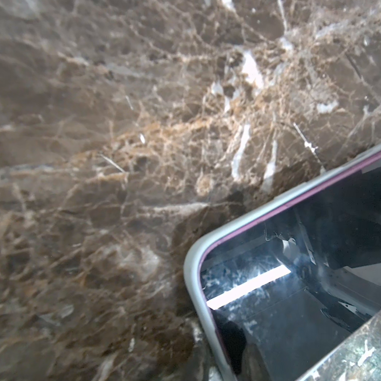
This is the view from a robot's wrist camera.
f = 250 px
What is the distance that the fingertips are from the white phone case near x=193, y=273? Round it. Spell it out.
Four centimetres
